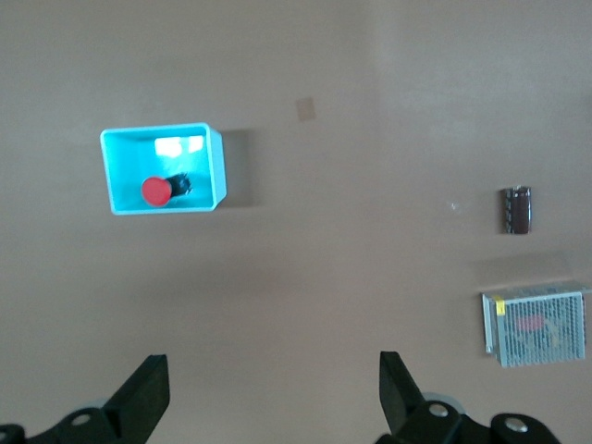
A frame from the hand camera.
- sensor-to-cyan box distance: 52.7 cm
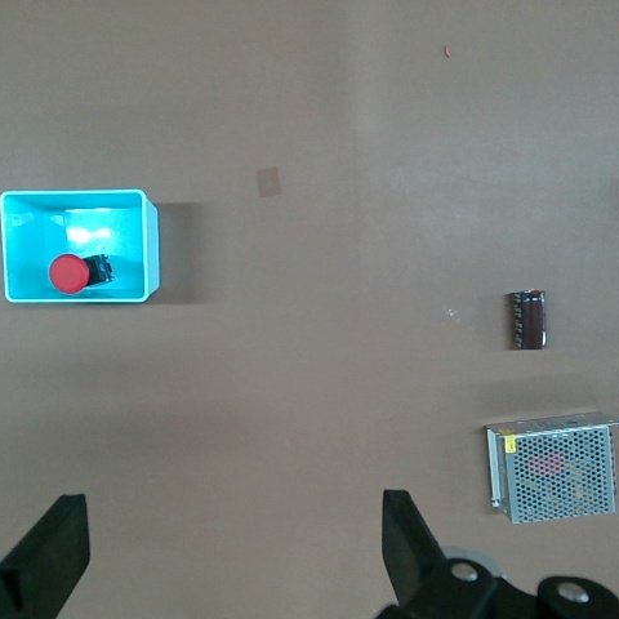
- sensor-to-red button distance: 47.5 cm
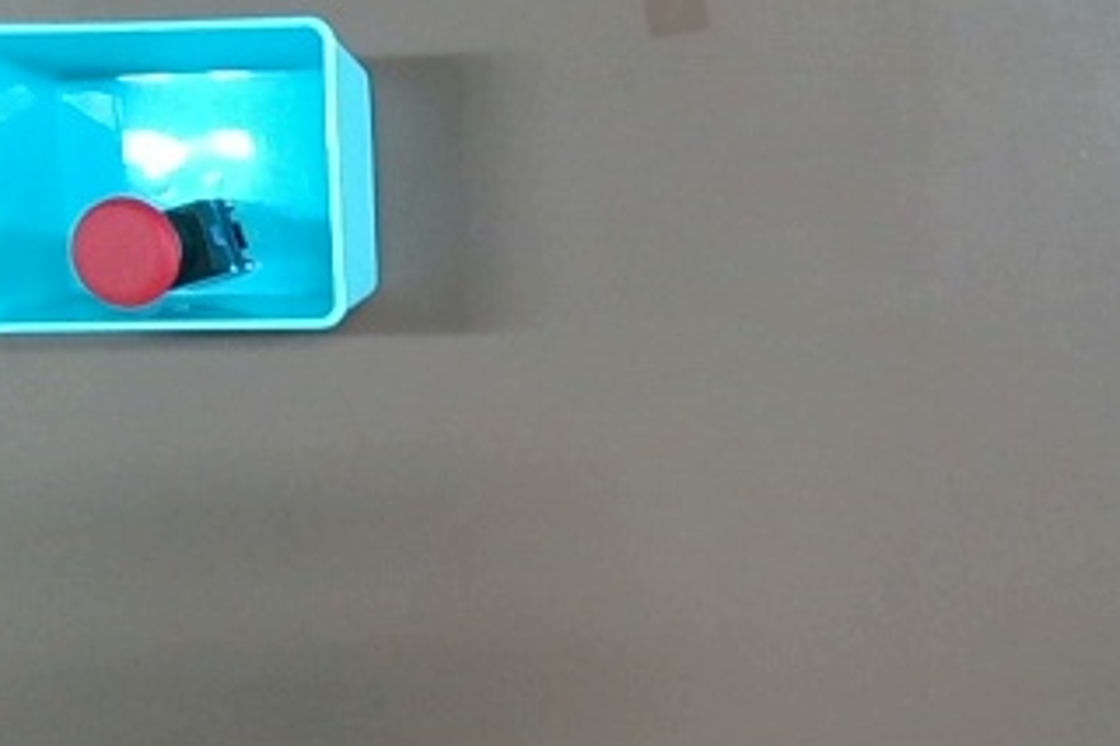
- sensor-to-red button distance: 46.9 cm
